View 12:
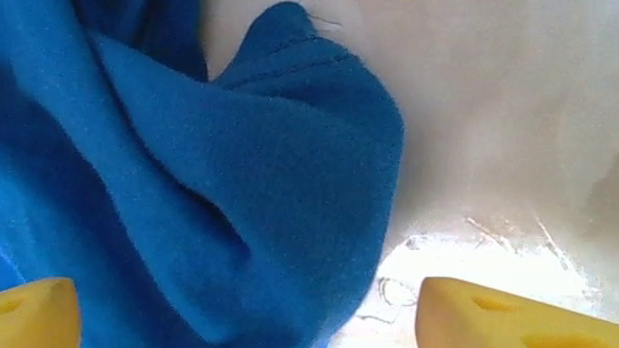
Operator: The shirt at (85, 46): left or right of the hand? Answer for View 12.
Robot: Left.
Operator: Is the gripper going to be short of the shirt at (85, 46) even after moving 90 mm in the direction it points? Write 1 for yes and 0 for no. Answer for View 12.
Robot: 0
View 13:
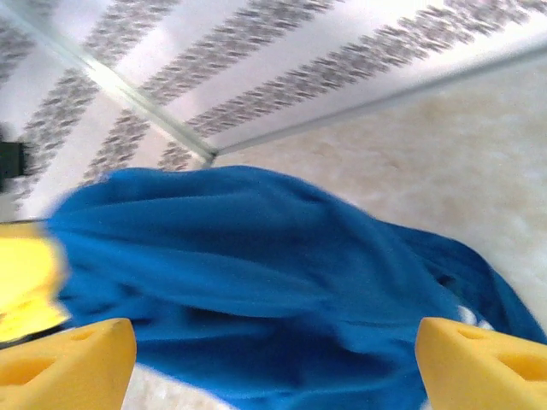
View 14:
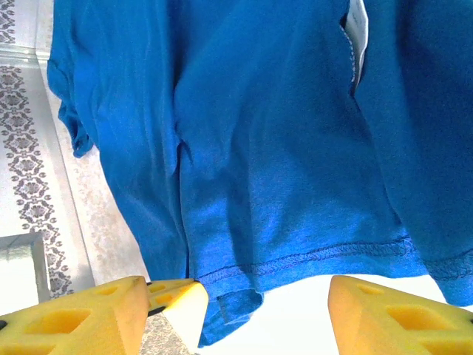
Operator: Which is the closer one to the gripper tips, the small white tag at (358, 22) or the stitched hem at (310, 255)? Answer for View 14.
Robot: The stitched hem.
